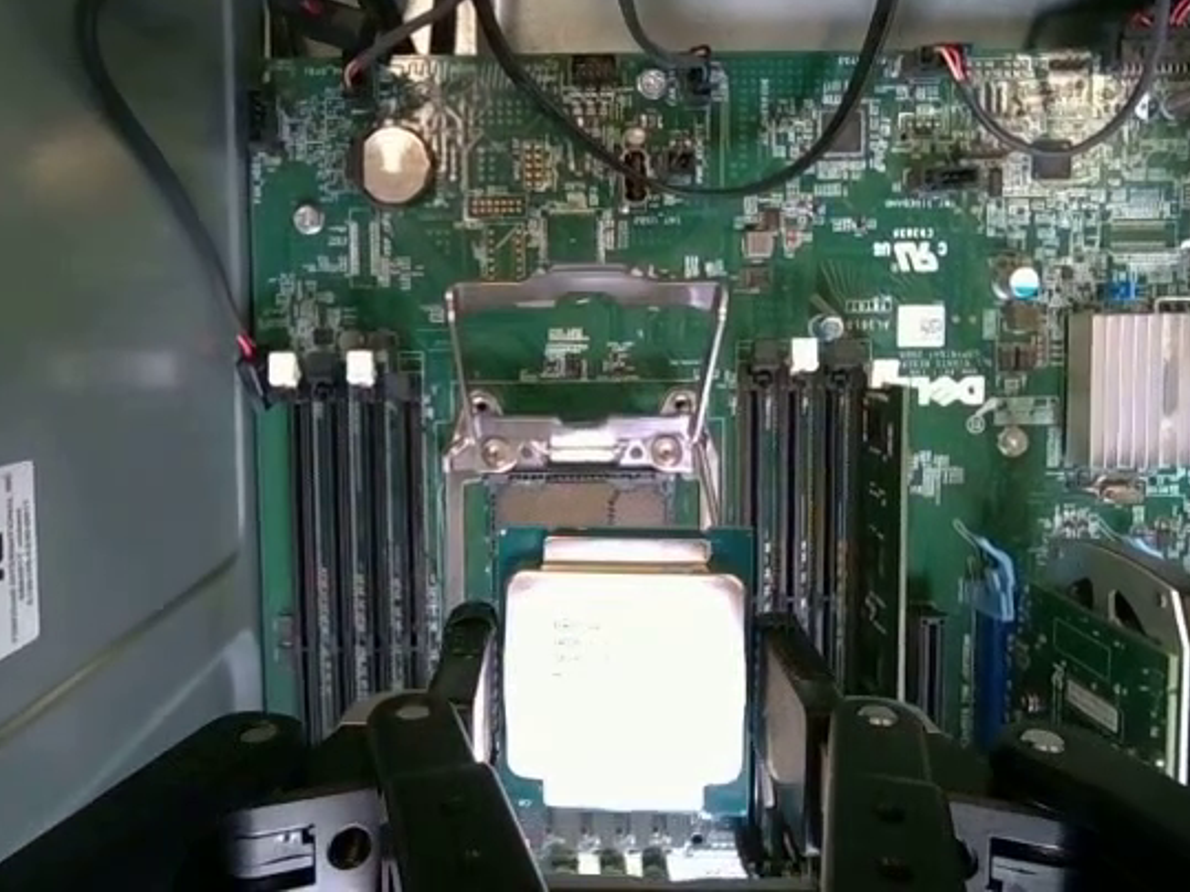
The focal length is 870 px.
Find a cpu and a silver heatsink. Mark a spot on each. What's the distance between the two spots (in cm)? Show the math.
Cpu: at (625, 687), depth: about 13.9 cm
Silver heatsink: at (1162, 389), depth: about 23.1 cm
Offset across the image: about 15.9 cm
Depth offset = 23.1 - 13.9 = 9.2 cm
Straight-line distance = sqrt(offset across the image^2 + depth offset^2) = sqrt(15.9^2 + 9.2^2) = 18.4 cm
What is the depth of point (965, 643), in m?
0.25
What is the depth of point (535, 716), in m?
0.14
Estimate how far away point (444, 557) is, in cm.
24.5
